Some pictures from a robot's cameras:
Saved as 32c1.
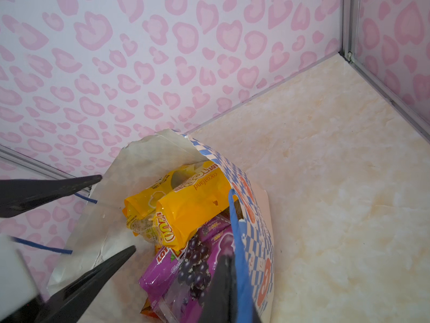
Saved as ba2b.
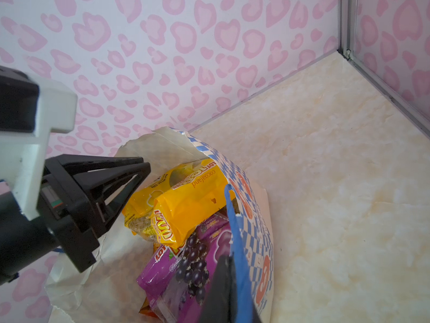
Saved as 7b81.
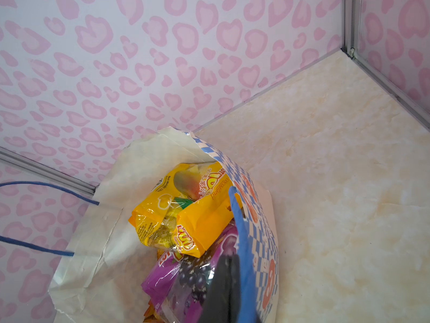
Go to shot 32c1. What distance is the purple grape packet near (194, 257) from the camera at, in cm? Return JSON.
{"answer_cm": 22.8}
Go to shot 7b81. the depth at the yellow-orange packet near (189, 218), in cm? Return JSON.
{"answer_cm": 21.7}
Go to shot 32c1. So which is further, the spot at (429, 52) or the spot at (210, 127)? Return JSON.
{"answer": "spot at (210, 127)"}
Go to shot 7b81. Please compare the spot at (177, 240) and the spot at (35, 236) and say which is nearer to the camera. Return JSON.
{"answer": "spot at (177, 240)"}
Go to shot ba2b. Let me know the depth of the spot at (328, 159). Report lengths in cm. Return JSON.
{"answer_cm": 38.1}
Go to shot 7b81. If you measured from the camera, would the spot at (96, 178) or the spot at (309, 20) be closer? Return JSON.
{"answer": "spot at (309, 20)"}
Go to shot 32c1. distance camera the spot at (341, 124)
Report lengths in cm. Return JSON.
{"answer_cm": 40.6}
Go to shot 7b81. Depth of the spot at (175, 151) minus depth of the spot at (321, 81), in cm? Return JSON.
{"answer_cm": -16.8}
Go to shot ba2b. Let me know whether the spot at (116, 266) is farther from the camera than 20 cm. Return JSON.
{"answer": true}
